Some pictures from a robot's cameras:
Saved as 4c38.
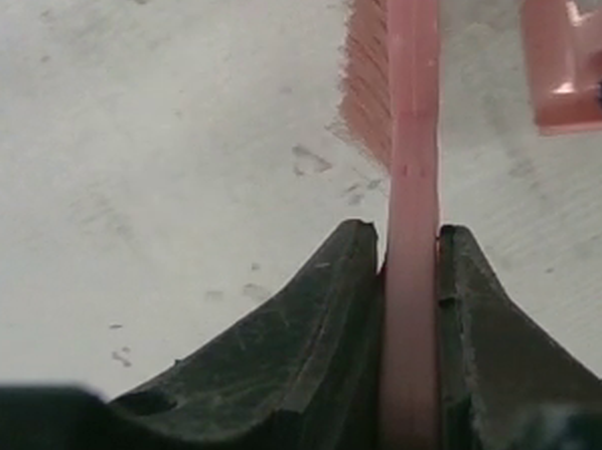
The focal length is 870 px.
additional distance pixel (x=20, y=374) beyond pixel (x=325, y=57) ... 3 inches
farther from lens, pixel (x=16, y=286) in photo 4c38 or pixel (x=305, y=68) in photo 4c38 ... pixel (x=16, y=286) in photo 4c38
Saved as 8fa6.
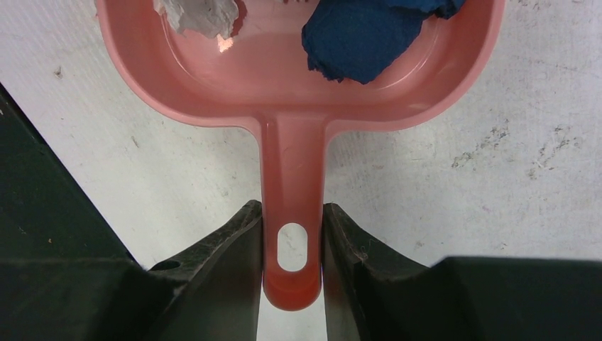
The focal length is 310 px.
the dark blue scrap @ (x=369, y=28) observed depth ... 4 inches
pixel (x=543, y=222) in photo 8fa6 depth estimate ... 7 inches
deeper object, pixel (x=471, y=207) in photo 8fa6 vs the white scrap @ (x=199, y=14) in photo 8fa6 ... pixel (x=471, y=207) in photo 8fa6
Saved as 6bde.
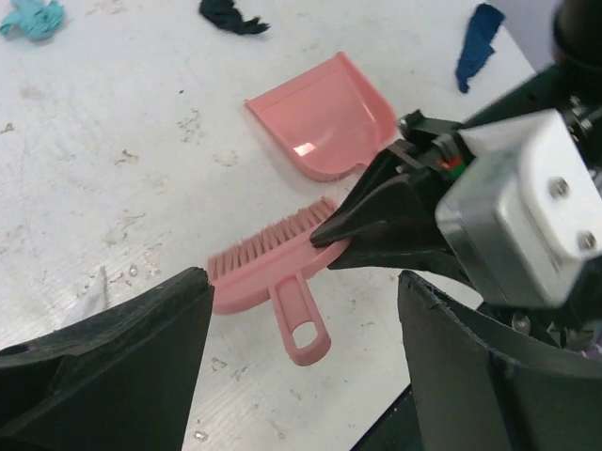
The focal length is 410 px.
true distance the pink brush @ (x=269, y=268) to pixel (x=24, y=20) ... 13 inches
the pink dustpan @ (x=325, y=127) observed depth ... 18 inches
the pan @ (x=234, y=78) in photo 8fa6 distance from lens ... 6 inches
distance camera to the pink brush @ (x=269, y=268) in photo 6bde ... 11 inches
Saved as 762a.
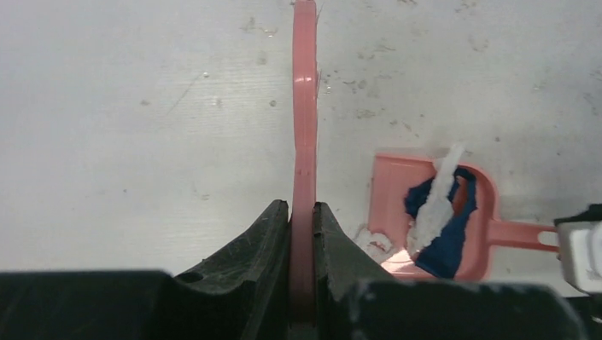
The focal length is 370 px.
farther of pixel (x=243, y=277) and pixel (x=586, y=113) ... pixel (x=586, y=113)
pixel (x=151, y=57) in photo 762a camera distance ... 16 inches
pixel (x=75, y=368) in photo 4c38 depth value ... 14 inches
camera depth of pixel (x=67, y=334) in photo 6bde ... 3 inches
